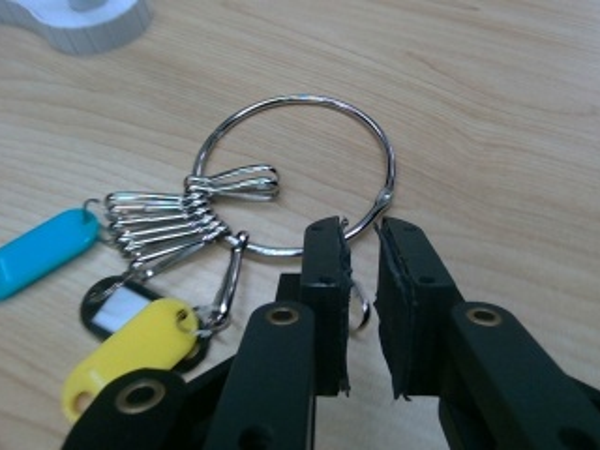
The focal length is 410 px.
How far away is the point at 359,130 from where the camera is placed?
187 mm

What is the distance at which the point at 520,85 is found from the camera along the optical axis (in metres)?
0.199

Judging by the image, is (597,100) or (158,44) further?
(158,44)

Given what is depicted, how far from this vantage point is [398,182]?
0.171 meters

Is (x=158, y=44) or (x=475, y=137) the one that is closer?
(x=475, y=137)

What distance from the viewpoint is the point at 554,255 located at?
15.0cm

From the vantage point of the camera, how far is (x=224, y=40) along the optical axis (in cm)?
22.6

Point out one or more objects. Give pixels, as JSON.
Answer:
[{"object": "key ring", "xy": [295, 173]}]

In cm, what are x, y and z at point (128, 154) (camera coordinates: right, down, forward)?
(-7.6, -3.1, 18.7)

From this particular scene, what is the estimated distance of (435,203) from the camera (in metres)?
0.165

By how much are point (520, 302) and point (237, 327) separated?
0.101 m

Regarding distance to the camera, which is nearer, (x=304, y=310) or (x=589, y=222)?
(x=304, y=310)

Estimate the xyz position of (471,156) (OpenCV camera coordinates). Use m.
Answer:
(0.077, -0.031, 0.177)

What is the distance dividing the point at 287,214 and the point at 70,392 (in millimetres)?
94

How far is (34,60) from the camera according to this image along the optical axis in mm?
223

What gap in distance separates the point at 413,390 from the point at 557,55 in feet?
0.708

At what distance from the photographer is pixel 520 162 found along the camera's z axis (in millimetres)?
174

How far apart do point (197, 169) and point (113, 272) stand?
0.174ft
